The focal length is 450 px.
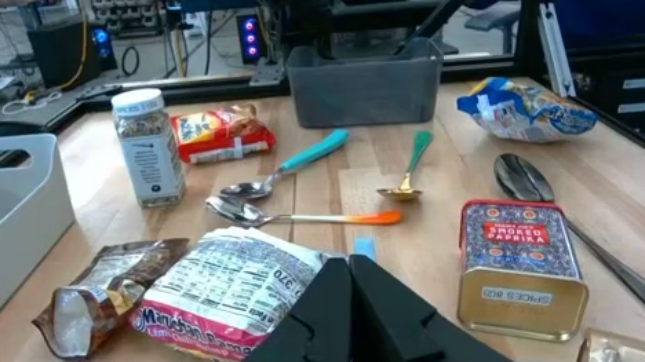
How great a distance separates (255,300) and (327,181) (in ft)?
0.779

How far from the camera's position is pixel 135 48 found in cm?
515.9

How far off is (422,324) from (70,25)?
16.179 ft

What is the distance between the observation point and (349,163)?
49.2 cm

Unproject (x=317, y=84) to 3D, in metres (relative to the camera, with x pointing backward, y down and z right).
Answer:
(-0.563, -0.120, -0.007)

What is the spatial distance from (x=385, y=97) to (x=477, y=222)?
0.297 meters

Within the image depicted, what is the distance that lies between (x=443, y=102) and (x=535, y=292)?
1.425 ft

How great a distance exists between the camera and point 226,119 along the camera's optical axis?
52.7 centimetres

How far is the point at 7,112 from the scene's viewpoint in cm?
357.2

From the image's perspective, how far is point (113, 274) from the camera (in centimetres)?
32.2

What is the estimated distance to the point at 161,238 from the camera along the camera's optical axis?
0.382 metres

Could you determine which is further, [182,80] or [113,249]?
[182,80]

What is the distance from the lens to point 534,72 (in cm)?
72.2

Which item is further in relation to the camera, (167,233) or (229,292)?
(167,233)

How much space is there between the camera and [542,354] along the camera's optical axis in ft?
0.833

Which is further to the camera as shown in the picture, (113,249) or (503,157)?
(503,157)

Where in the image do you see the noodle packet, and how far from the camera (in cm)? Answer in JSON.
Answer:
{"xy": [221, 304], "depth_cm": 23.6}

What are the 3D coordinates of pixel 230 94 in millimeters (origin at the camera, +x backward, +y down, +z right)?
(-727, -141, -150)
